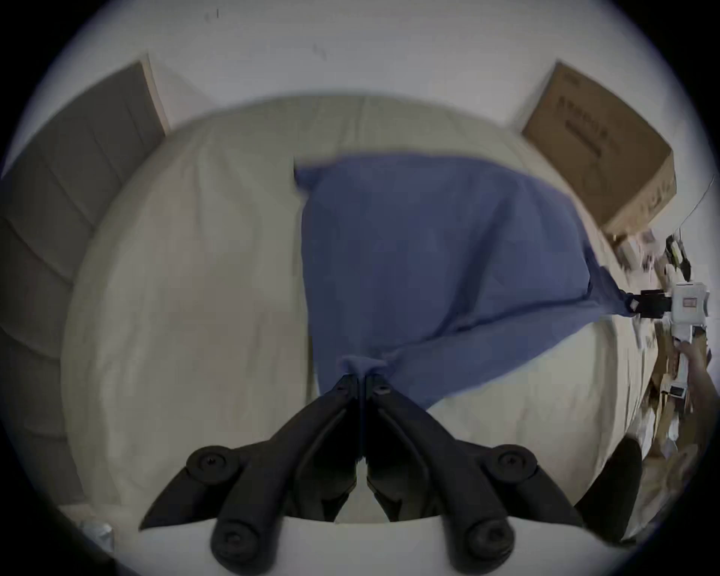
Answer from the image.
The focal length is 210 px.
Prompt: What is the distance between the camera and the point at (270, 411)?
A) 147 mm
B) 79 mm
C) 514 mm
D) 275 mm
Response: A)

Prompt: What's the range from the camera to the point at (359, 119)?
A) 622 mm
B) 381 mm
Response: B)

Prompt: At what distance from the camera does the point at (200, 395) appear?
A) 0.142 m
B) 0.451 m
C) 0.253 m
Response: A)

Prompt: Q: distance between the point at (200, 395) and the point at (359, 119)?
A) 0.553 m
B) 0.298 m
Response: A)

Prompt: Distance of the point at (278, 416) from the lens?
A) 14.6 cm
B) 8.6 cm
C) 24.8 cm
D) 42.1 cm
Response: A)

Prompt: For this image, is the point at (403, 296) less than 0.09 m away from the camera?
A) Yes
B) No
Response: B)

